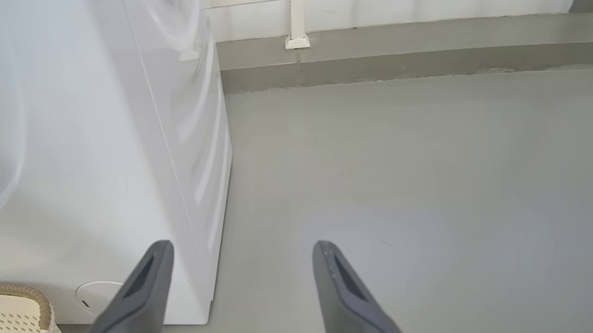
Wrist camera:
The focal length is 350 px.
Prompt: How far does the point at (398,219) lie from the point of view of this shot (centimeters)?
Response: Approximately 58.0 cm

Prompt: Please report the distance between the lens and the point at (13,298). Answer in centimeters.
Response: Approximately 33.5 cm

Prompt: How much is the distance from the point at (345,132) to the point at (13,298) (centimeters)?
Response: Approximately 65.1 cm

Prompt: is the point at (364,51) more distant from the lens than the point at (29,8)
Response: Yes

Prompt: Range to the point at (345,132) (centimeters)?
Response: Approximately 78.1 cm

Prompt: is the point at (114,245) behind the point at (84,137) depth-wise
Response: Yes

